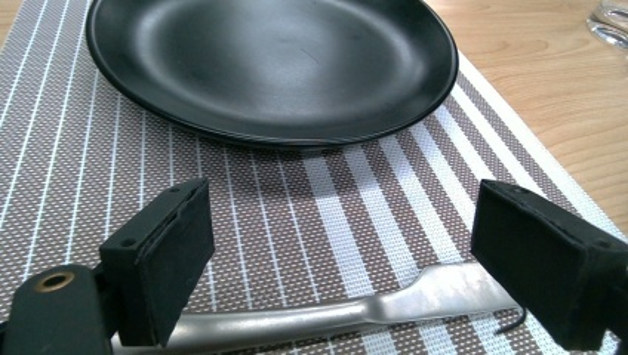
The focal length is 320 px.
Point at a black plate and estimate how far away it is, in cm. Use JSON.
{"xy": [299, 74], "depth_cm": 19.7}
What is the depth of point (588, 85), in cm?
24.7
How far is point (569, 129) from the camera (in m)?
0.210
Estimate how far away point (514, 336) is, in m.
0.126
